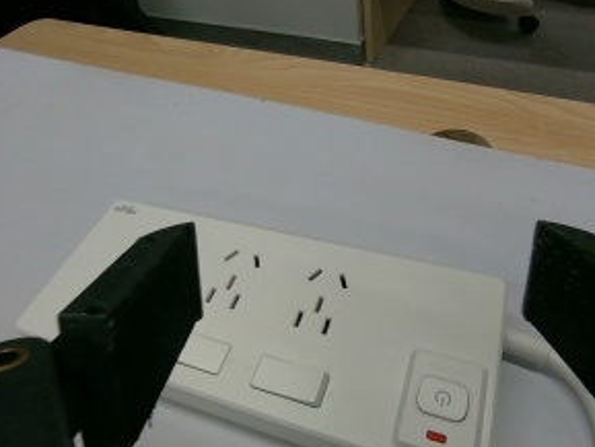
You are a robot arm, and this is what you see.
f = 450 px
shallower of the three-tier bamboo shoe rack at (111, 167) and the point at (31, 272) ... No three-tier bamboo shoe rack visible.
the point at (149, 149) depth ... 13 inches.
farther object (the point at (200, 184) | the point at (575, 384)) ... The point at (200, 184).
